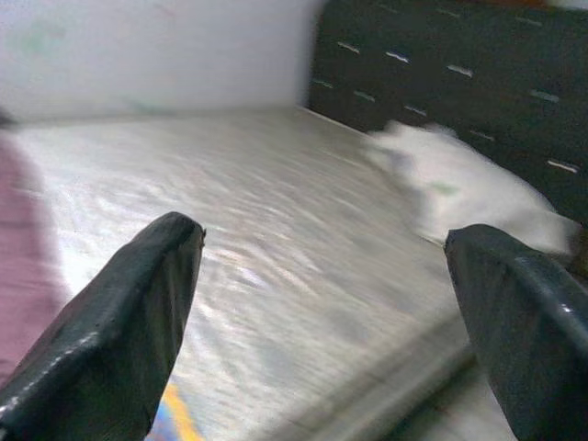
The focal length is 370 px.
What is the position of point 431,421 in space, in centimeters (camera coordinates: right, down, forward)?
(27.5, 41.3, 75.1)

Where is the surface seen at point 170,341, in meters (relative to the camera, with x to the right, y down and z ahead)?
(-0.027, 0.027, 0.080)

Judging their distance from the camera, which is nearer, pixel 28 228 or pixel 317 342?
pixel 317 342

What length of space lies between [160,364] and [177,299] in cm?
1.5

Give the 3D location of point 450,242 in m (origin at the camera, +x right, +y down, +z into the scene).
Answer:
(0.043, 0.007, 0.102)

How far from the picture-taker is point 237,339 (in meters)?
0.598

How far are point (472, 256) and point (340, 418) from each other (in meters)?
0.528

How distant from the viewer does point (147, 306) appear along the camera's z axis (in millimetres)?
67

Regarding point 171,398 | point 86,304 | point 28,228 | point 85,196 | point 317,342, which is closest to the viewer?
point 86,304

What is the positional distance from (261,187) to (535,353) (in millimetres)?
1026

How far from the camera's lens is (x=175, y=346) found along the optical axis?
0.280ft

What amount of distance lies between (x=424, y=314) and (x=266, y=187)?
57.0 centimetres

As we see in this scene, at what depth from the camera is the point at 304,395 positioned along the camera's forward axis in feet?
1.719

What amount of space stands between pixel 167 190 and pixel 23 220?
0.329m

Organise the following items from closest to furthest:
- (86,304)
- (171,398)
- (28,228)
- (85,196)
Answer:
(86,304) < (171,398) < (28,228) < (85,196)

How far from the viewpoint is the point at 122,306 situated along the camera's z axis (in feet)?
0.201

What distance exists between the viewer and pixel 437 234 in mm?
931

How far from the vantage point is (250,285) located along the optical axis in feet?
2.331

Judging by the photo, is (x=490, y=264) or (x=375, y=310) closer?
(x=490, y=264)

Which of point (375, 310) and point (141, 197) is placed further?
point (141, 197)

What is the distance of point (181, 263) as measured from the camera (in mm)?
85

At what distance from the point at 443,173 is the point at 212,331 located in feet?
2.334

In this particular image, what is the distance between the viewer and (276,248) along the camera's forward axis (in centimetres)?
82.3
